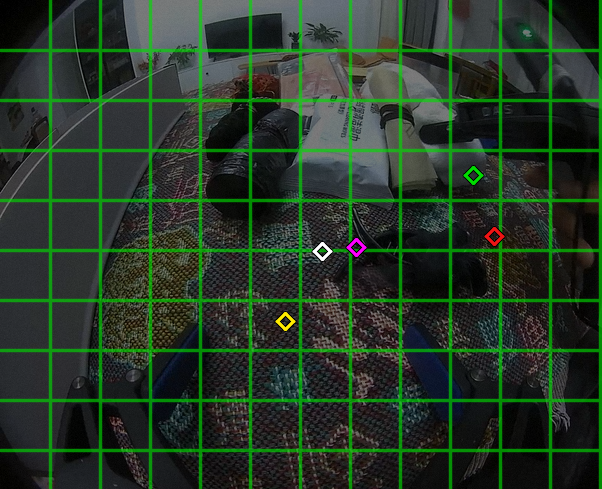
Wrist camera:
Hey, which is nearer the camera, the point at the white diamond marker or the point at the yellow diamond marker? point at the yellow diamond marker
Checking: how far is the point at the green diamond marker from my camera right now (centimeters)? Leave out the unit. 15.0
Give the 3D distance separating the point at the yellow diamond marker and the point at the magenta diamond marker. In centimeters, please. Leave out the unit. 6.0
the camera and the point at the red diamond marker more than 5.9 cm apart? Yes
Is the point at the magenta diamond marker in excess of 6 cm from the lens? Yes
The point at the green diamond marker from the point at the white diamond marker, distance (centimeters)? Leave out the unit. 15.1
